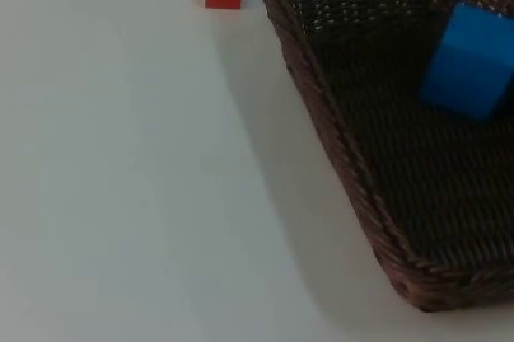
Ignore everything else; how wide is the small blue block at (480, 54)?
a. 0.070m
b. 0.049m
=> b
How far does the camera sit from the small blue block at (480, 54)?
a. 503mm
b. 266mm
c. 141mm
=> a
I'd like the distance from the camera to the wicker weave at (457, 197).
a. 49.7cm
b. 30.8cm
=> a
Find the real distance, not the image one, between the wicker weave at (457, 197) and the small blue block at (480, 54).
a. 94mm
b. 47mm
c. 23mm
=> a
